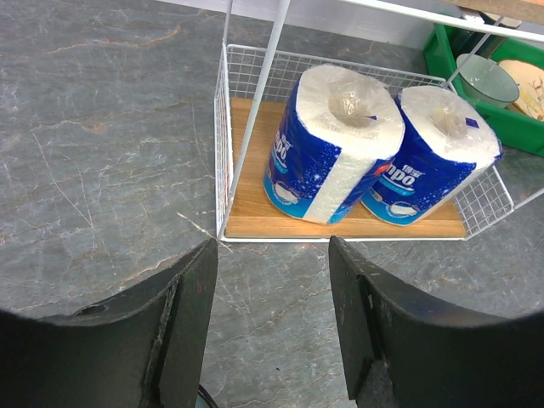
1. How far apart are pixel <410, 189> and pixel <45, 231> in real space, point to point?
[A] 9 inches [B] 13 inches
[B] 13 inches
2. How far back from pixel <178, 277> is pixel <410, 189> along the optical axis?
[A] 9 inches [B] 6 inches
[A] 9 inches
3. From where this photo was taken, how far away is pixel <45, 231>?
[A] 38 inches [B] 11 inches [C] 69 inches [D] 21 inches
[B] 11 inches
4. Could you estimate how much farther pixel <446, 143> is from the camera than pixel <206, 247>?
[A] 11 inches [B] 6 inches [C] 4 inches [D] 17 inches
[B] 6 inches
